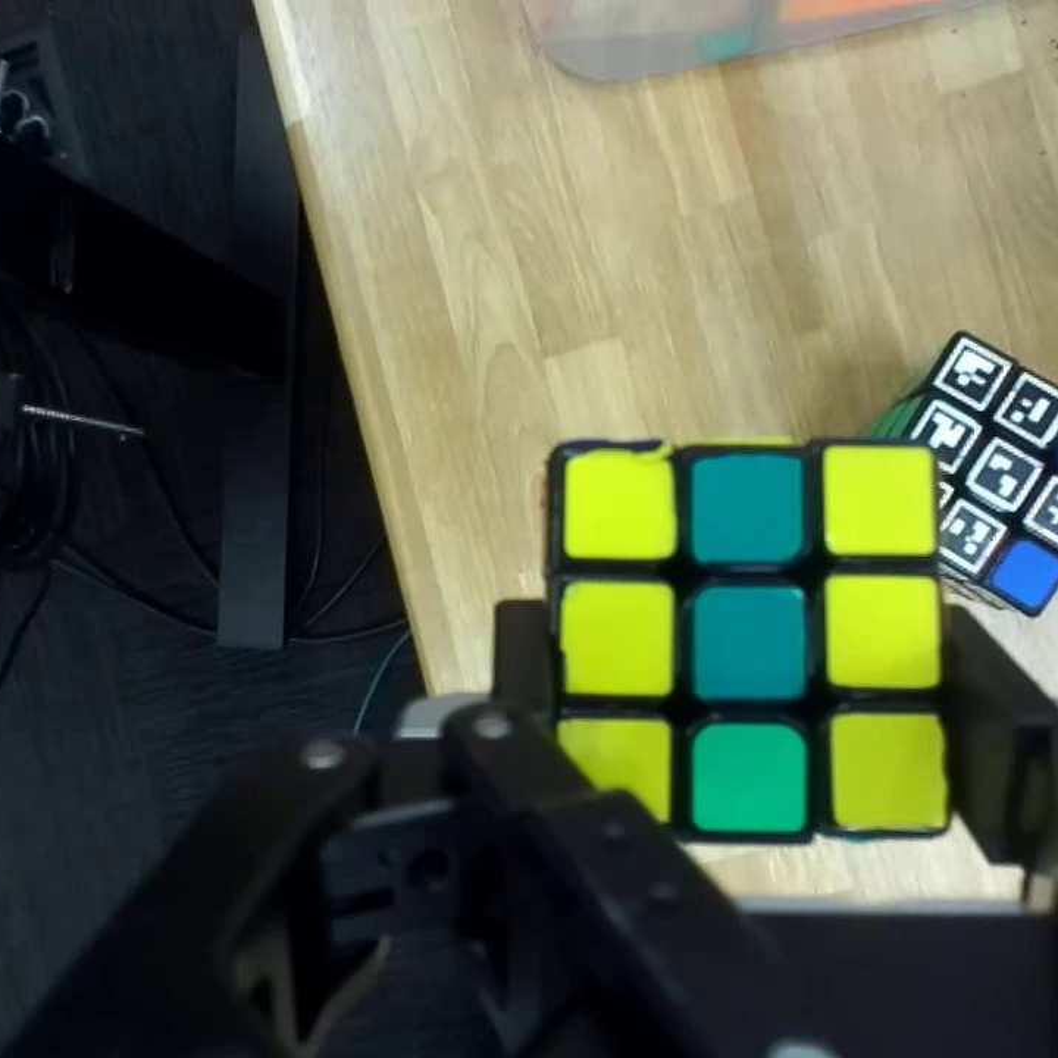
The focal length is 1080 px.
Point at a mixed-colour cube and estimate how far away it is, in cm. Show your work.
Location: (741, 553)
Edges: (741, 442), (753, 839)
Apparent size = sqrt((753 - 741)**2 + (839 - 442)**2) = 397 px
True size ~ 5.6 cm
Distance from the camera = focal length * true size / apparent size = 1080 * 5.6 / 397 = 15.2 cm
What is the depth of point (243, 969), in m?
0.087
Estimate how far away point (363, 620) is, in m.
1.119
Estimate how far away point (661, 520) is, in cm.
15.6
